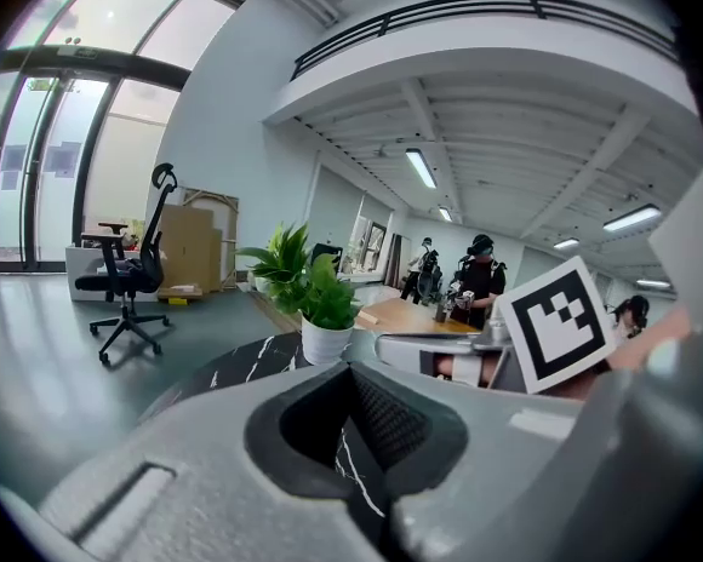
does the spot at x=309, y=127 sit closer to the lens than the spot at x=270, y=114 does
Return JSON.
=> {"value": false}
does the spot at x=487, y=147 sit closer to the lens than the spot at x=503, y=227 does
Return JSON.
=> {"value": true}
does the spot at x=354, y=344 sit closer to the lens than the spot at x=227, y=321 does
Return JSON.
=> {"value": true}
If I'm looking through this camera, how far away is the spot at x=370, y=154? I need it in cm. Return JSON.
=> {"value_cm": 295}
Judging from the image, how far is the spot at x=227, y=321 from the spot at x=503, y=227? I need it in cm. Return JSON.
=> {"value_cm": 638}
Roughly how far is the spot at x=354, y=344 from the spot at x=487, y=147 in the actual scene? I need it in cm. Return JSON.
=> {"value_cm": 270}
